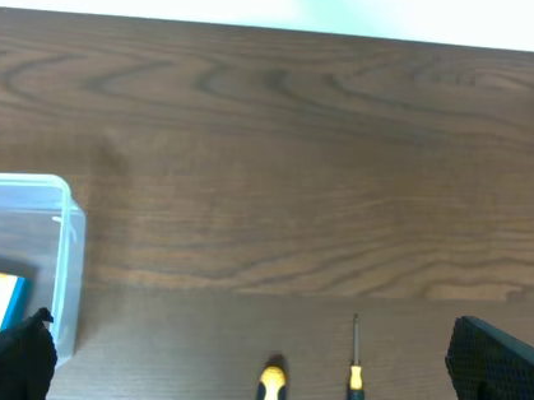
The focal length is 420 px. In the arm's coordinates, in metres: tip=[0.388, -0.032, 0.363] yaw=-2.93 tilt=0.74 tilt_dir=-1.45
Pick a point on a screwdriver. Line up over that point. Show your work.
Screwdriver: at (357, 386)
Where the gripper would land: (220, 335)
Error right in the picture ~ 0.145 m
Error up in the picture ~ -0.052 m
Picture right, in the arm's axes = (cos(yaw), sin(yaw)) = (cos(-2.93), sin(-2.93)) = (-0.978, -0.210)
Picture up, in the arm's axes = (-sin(yaw), cos(yaw)) = (0.210, -0.978)
Move = error right * picture right + error up * picture up = 0.145 * (-0.978, -0.210) + (-0.052) * (0.210, -0.978) = (-0.153, 0.020) m
New position = tip + move = (0.388, -0.032) + (-0.153, 0.020) = (0.235, -0.012) m
Distance to move = sqrt((-0.153)**2 + 0.020**2) = 0.154 m
Already lined up (within 0.02 m)? 0.154 >= 0.02, so no
